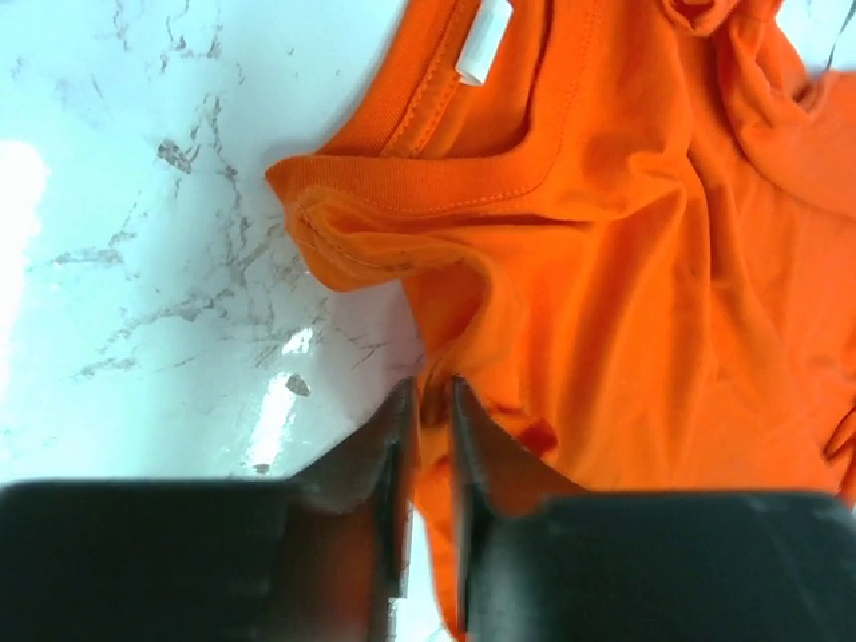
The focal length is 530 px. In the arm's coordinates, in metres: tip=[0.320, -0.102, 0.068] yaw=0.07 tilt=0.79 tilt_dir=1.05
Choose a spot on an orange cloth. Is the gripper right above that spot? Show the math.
Orange cloth: at (613, 226)
Going straight down, the gripper lands at: (358, 341)
Gap right in the picture ≈ 0.116 m
Gap up in the picture ≈ 0.039 m
Picture right, in the arm's axes = (cos(yaw), sin(yaw)) = (cos(0.07), sin(0.07)) = (0.998, 0.070)
Picture up, in the arm's axes = (-sin(yaw), cos(yaw)) = (-0.070, 0.998)
Move = gap right × picture right + gap up × picture up = 0.116 × (0.998, 0.070) + 0.039 × (-0.070, 0.998) = (0.113, 0.047) m
Goal = tip + move = (0.320, -0.102) + (0.113, 0.047) = (0.433, -0.055) m
Length of the move = √(0.113² + 0.047²) = 0.122 m
Lined up (within 0.02 m)? 0.122 ≥ 0.02, so no
